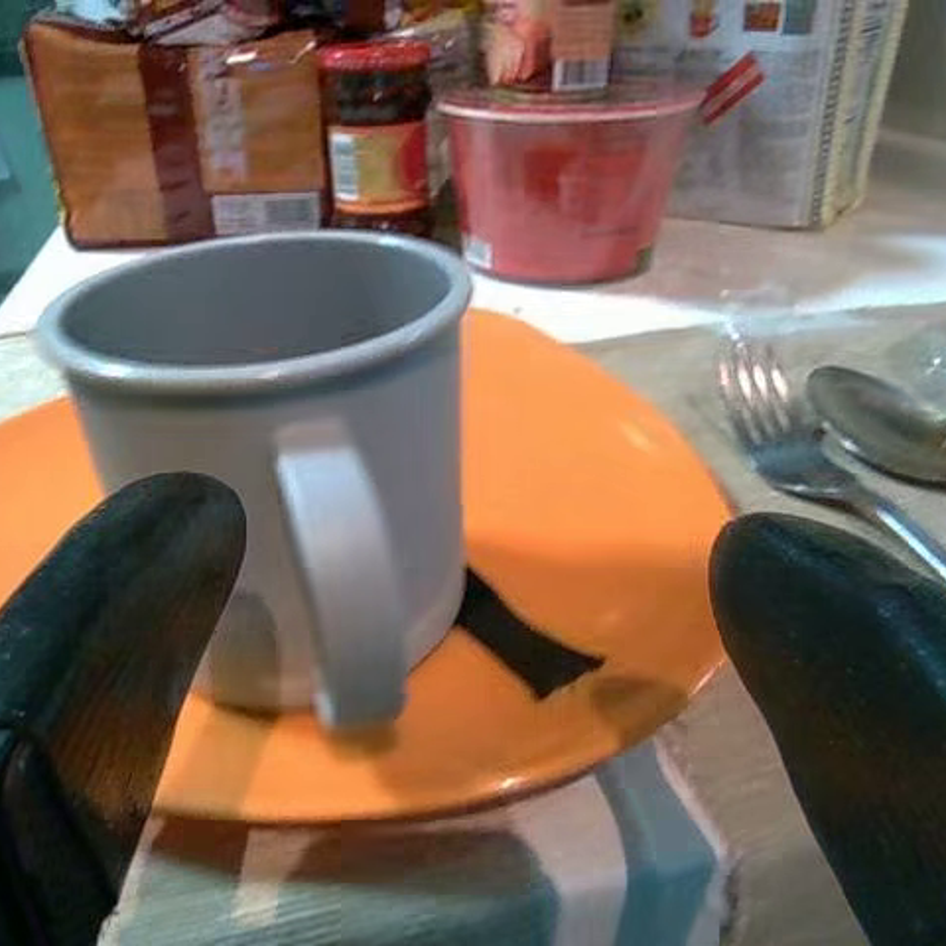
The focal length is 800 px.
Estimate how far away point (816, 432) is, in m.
0.26
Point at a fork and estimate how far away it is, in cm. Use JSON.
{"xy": [773, 424], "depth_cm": 25.7}
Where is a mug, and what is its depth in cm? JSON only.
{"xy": [282, 365], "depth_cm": 12.9}
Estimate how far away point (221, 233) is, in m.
0.50
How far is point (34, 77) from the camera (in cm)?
44.6
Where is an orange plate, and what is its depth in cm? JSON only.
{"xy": [594, 511], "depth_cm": 22.4}
